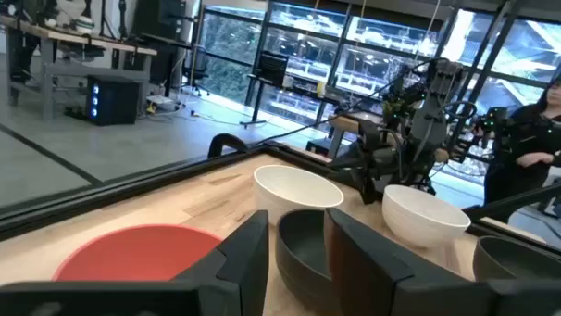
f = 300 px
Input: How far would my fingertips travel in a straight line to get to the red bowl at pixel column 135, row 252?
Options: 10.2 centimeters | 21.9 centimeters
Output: 21.9 centimeters
